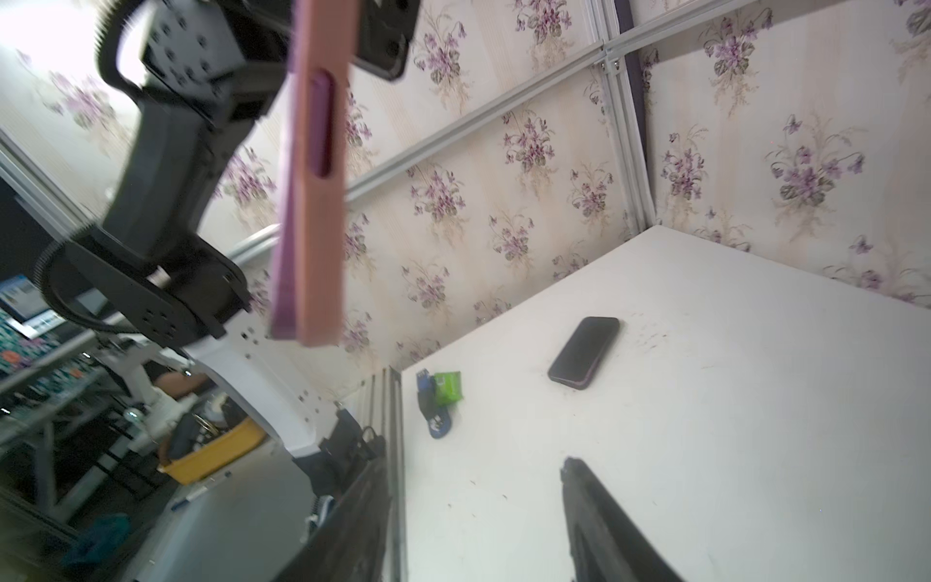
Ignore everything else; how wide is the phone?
About 6.5 cm
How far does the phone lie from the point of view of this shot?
About 54.1 cm
